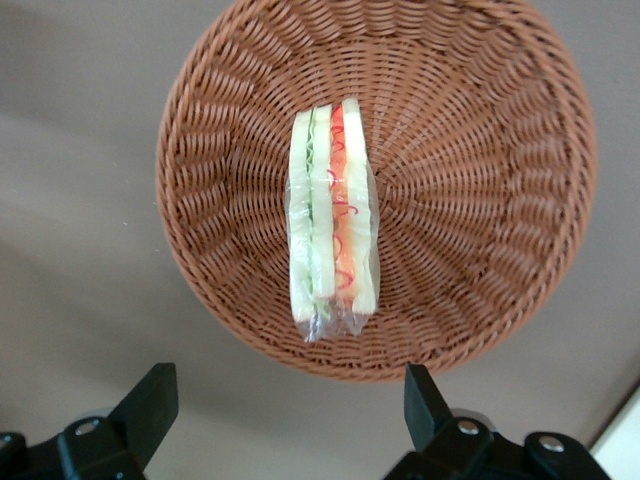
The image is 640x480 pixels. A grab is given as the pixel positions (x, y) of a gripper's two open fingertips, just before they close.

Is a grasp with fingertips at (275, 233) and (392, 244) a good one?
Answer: Yes

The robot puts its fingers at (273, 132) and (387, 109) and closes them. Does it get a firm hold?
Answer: No

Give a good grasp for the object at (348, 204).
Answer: [[271, 223], [394, 199]]

